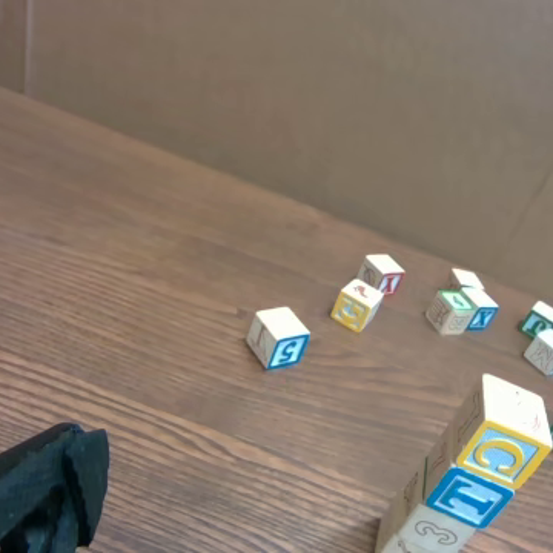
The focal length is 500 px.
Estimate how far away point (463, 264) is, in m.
0.647
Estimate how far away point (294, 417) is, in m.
0.324
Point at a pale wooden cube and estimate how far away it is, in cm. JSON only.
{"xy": [552, 351], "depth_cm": 47.1}
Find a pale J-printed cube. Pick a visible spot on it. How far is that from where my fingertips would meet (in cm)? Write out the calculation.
Where the fingertips would meet: pixel (331, 454), depth ≈ 9.5 cm
Pale J-printed cube: pixel (278, 337), depth ≈ 33.9 cm
Ahead = object depth - fingertip depth = 33.9 - 9.5 = 24.4 cm
Right of the fingertips ≈ -3.8 cm
Down from the fingertips ≈ 0.7 cm
Straight-line distance = √(ahead² + right² + down²) = √(24.4² + (-3.8)² + 0.7²) = 24.7 cm
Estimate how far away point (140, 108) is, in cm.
63.2
